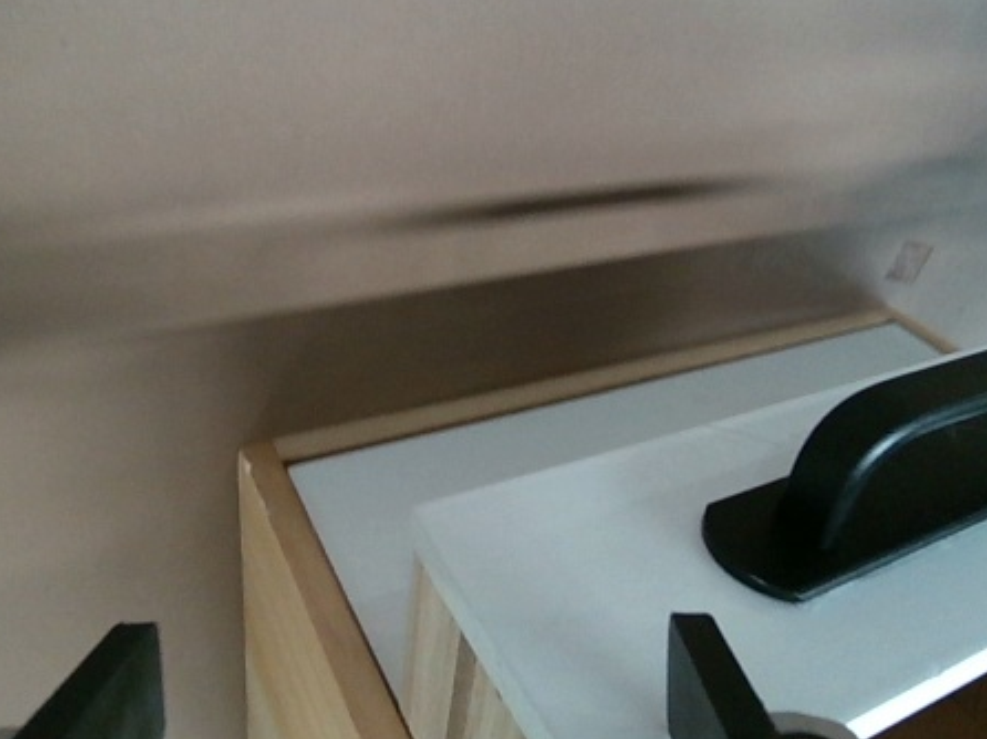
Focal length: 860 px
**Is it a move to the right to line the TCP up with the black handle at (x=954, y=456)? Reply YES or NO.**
YES

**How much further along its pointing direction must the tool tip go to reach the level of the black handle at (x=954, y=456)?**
roughly 0.060 m

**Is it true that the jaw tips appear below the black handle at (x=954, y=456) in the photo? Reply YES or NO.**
YES

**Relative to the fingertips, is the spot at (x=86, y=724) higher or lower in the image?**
lower

